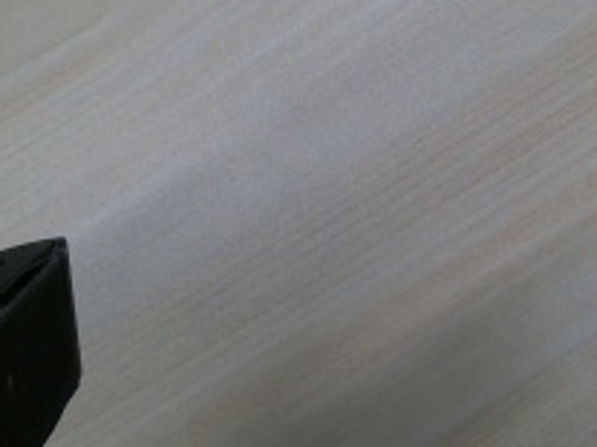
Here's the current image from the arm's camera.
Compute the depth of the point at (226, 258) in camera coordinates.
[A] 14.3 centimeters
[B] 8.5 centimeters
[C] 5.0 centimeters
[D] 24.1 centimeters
A
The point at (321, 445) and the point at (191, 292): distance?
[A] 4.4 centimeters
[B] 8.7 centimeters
A
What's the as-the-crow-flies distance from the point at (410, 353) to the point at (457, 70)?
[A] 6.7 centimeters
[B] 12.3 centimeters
A
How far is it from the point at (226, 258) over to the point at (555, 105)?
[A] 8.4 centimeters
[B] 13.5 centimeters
A
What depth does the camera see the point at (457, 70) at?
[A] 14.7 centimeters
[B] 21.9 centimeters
A
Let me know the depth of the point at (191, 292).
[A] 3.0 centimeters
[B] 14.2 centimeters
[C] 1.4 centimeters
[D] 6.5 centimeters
B
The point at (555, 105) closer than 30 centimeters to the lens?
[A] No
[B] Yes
B
